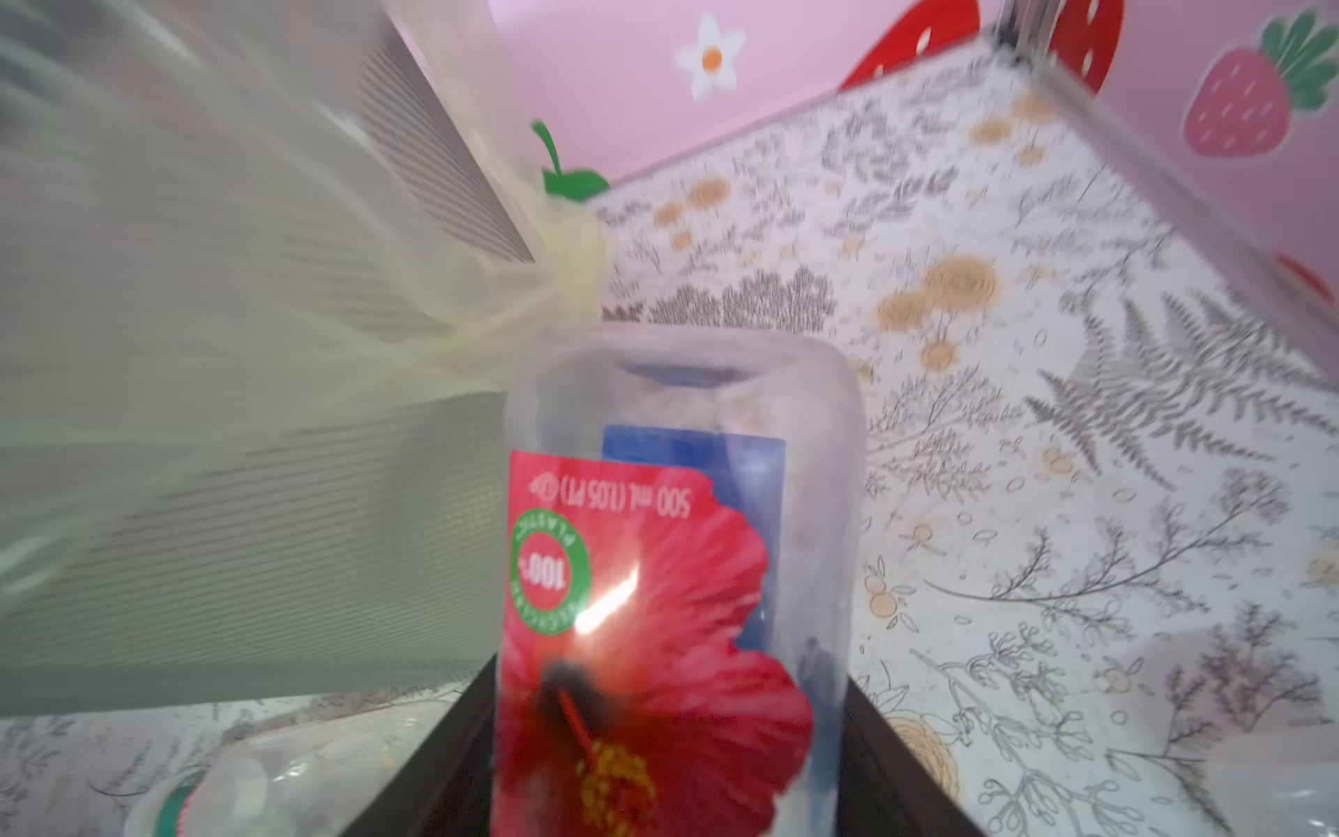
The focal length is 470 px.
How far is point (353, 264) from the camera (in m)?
0.100
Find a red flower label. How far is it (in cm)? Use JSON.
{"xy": [653, 725], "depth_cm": 6.3}
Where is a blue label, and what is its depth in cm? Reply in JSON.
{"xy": [741, 463], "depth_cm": 6.2}
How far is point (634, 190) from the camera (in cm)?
47.4
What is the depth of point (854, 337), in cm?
32.3
